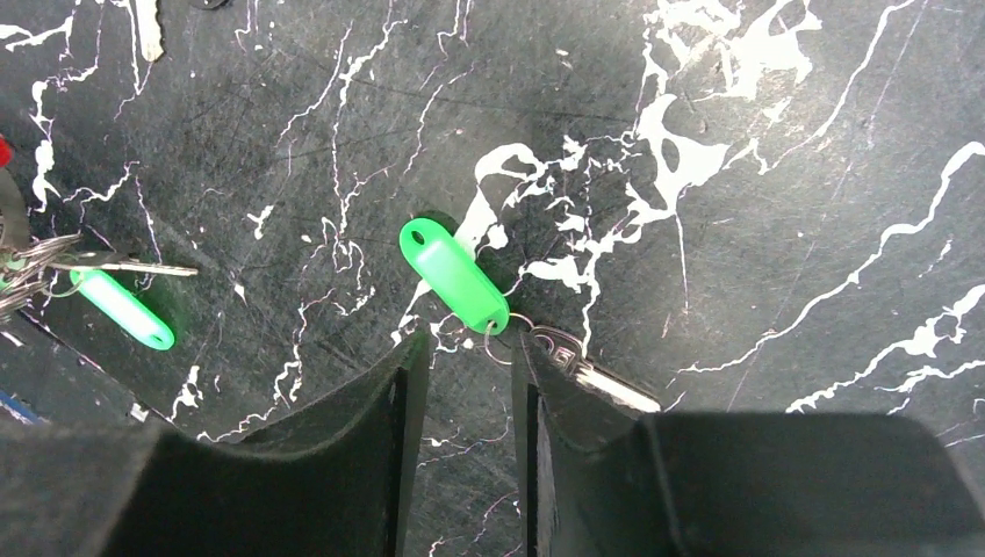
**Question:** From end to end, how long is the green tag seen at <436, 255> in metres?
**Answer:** 0.048

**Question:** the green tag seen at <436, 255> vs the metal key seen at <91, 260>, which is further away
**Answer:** metal key

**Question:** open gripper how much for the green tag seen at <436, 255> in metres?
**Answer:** 0.016

